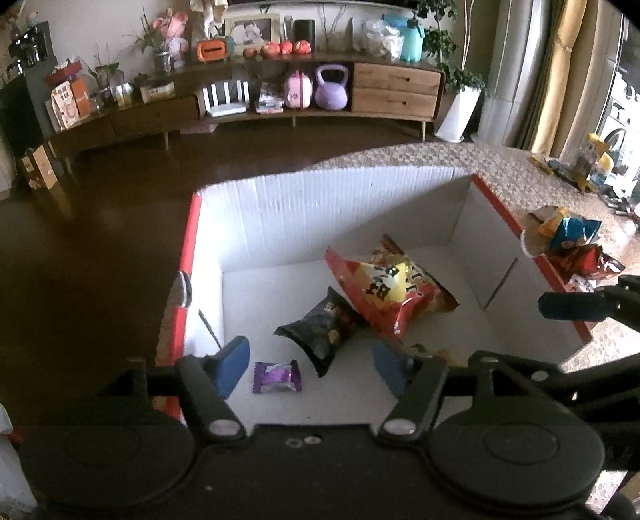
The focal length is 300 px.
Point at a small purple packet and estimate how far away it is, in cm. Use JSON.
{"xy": [277, 377], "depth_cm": 23.4}
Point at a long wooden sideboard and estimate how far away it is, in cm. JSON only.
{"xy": [390, 101], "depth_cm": 142.1}
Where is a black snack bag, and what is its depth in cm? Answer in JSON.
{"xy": [324, 330], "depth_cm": 24.4}
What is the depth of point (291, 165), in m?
1.39
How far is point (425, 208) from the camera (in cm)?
30.1
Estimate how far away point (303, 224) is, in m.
0.29
